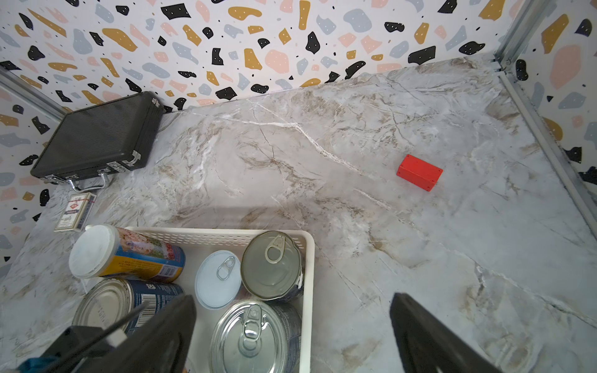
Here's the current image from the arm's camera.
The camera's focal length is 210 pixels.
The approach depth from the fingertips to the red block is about 25.6 cm.
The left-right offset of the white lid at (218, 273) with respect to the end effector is 11.3 cm left.
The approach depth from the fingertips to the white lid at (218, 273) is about 15.9 cm.
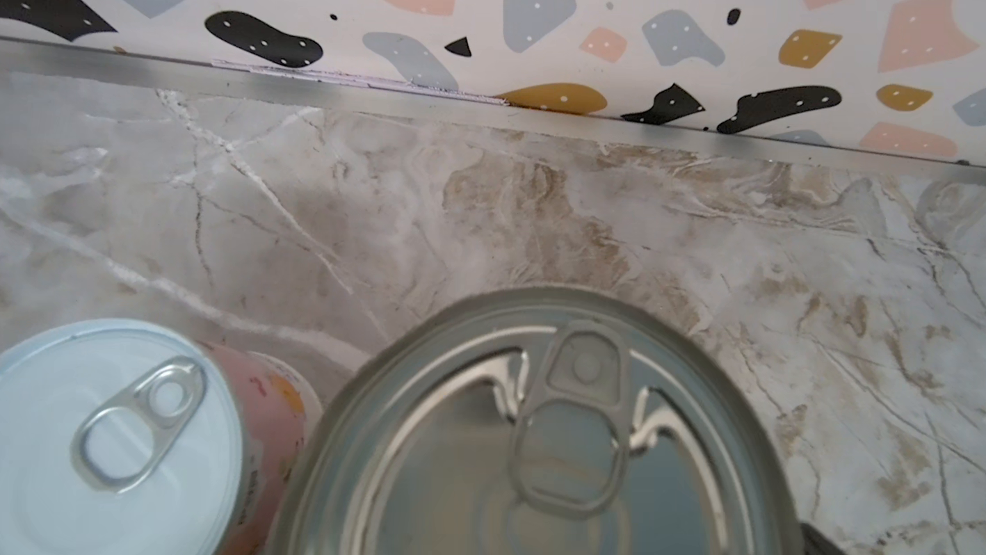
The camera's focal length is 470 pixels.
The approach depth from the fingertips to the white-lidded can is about 2.2 cm.
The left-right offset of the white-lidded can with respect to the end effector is 11.5 cm left.
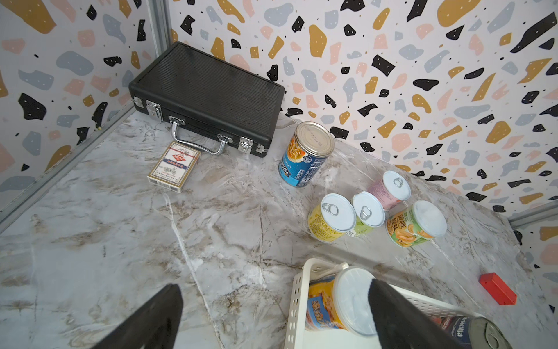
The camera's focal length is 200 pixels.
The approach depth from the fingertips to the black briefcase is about 39.2 cm.
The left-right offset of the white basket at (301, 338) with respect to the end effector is 3.1 cm right.
